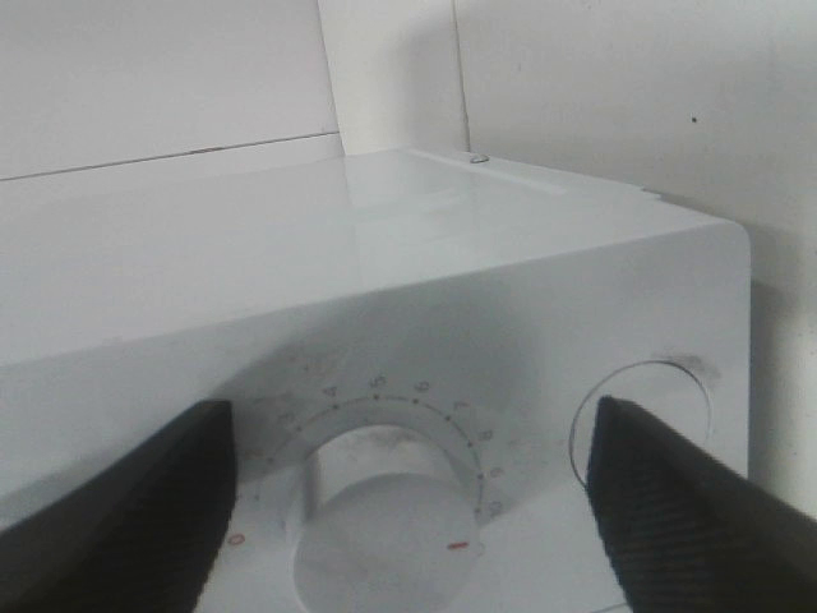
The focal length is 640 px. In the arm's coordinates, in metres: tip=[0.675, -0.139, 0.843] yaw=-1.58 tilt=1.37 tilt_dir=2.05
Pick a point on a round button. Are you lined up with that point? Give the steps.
Round button: pixel (670, 393)
Spot straight below the gripper: (409, 449)
Offset right in the image ≈ -0.006 m (as if seen from straight overhead; perspective puts the point's pixel right of the landing spot)
Offset up in the image ≈ -0.012 m (as if seen from straight overhead; perspective puts the point's pixel above the landing spot)
Image right, in the arm's axes = (cos(yaw), sin(yaw)) = (cos(-1.58), sin(-1.58)) = (-0.009, -1.000)
Image up, in the arm's axes = (-sin(yaw), cos(yaw)) = (1.000, -0.009)
Move = offset right * image right + offset up * image up = -0.006 * (-0.009, -1.000) + (-0.012) * (1.000, -0.009) = (-0.012, 0.006) m
New position = tip + move = (0.675, -0.139) + (-0.012, 0.006) = (0.663, -0.133) m
Length of the move = sqrt((-0.012)^2 + 0.006^2) = 0.013 m
Lined up (within 0.02 m)? 0.013 < 0.02, so yes
